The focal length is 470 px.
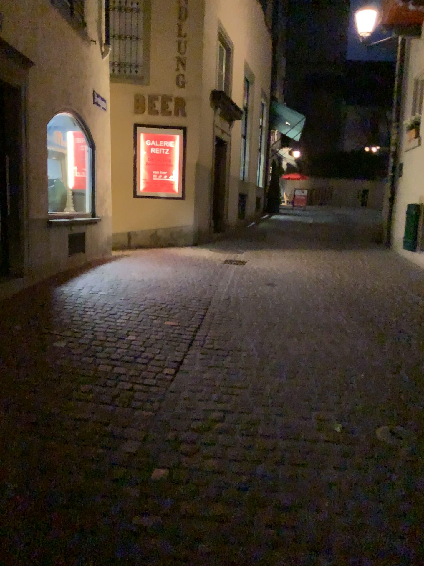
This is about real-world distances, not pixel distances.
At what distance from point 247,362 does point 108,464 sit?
1507 millimetres

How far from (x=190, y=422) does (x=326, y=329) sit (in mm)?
2086

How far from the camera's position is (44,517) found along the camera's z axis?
177 centimetres

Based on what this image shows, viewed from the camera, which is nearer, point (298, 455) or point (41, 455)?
point (41, 455)

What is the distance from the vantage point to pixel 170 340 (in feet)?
12.5

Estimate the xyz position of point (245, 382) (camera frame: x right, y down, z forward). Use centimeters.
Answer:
(23, 70, 310)

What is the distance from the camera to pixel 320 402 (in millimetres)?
2824

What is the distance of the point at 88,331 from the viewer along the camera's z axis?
3842 millimetres

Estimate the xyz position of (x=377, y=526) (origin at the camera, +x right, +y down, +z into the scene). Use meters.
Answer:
(0.64, 0.96, 1.78)

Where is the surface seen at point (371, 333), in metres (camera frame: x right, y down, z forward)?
(1.43, 0.51, 4.16)

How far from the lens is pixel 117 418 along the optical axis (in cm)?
256

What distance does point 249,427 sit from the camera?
2527mm

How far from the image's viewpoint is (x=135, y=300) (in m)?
4.88

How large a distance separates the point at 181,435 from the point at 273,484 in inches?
22.9

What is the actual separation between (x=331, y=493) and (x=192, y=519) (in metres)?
0.61

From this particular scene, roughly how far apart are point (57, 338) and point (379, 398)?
2388mm

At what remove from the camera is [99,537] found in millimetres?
1721

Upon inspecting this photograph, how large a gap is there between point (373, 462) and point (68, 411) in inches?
62.6

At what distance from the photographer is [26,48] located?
4.66 metres
